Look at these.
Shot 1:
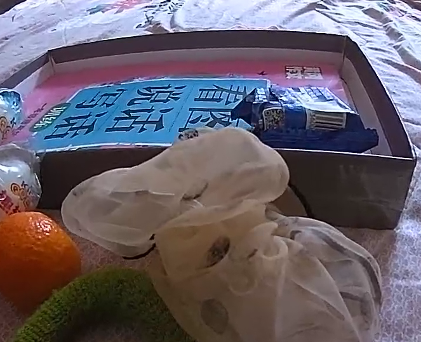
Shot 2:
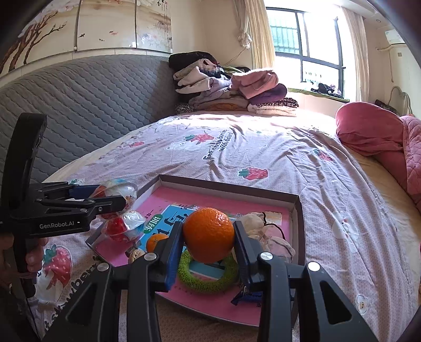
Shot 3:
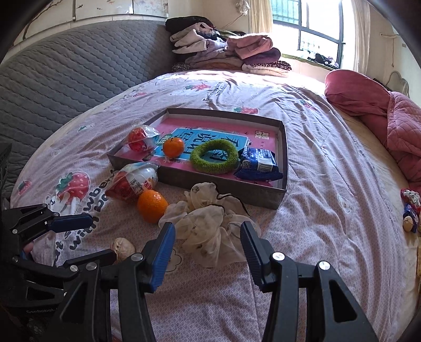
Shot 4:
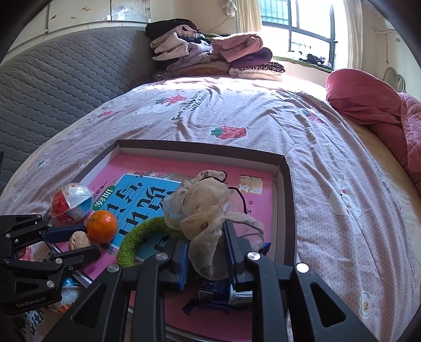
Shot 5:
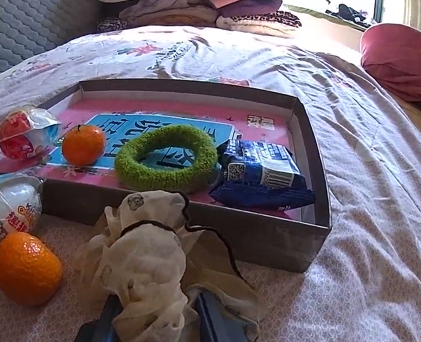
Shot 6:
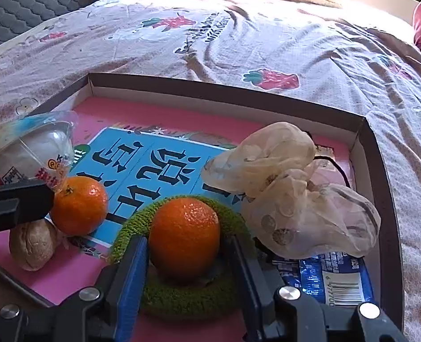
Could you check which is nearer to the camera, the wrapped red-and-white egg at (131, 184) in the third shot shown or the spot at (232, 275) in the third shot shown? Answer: the spot at (232, 275) in the third shot shown
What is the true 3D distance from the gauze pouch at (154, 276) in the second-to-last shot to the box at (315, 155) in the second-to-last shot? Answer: roughly 160mm
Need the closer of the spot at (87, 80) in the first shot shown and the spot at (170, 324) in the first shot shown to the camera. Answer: the spot at (170, 324) in the first shot shown
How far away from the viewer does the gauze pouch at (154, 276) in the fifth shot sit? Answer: roughly 89mm
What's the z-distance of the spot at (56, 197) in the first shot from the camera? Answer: roughly 190mm
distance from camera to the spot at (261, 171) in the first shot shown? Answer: roughly 95mm
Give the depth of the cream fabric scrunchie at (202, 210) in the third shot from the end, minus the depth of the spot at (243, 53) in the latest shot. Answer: -283mm
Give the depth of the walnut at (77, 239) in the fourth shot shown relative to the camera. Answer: roughly 120mm
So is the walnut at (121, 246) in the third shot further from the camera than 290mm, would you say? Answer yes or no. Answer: no
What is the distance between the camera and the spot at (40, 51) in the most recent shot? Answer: roughly 423mm
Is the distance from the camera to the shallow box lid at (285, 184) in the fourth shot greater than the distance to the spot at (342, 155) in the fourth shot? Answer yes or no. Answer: no
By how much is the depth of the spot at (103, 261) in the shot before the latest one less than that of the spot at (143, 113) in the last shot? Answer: 167mm
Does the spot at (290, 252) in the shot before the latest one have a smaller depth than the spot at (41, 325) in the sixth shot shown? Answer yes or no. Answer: no
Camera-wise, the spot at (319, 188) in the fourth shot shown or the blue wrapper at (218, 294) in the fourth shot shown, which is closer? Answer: the blue wrapper at (218, 294) in the fourth shot shown
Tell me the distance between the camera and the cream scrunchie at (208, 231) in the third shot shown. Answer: roughly 130mm
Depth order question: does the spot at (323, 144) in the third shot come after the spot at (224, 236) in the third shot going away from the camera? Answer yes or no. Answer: yes
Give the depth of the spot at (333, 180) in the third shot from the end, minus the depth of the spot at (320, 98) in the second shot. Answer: -1680mm
